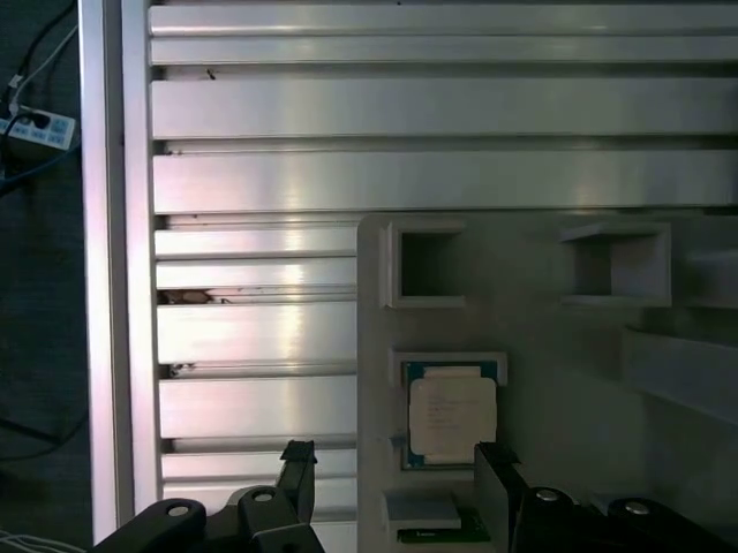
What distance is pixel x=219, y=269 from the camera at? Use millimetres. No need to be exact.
Maybe 243 mm.
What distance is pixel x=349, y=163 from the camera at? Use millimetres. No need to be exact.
Maybe 243 mm.
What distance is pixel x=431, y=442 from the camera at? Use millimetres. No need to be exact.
Maybe 224 mm.
